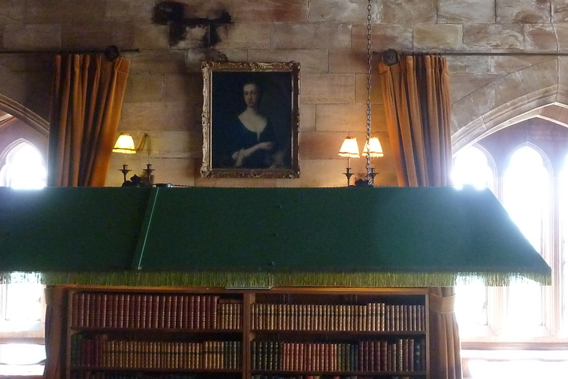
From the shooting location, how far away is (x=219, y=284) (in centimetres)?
265

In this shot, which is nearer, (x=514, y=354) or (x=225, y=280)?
(x=225, y=280)

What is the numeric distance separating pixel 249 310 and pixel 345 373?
2.95ft

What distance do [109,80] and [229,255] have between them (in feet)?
13.3

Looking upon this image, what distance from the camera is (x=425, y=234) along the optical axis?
265cm

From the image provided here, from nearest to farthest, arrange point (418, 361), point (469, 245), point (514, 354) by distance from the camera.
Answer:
point (469, 245) → point (418, 361) → point (514, 354)

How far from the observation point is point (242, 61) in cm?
630

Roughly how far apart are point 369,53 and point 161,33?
1781mm

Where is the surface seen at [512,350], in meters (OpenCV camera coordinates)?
(2.39, 1.69, 7.64)

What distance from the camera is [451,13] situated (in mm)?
6126

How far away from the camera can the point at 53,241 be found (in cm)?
281

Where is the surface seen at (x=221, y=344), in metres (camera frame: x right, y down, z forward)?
(-0.48, 1.22, 5.99)

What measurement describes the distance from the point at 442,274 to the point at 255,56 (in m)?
4.14

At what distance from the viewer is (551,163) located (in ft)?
25.5

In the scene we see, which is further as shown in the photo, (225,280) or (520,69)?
(520,69)

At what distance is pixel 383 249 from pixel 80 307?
4.12 meters

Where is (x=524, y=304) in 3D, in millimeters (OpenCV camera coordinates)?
(2575, 1231, 7806)

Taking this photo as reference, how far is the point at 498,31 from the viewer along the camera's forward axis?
607cm

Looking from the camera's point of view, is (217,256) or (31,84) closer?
(217,256)

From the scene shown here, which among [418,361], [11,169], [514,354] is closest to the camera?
[418,361]

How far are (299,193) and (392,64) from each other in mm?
3501

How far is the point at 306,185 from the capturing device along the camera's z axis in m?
6.30

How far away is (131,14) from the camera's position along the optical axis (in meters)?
6.50
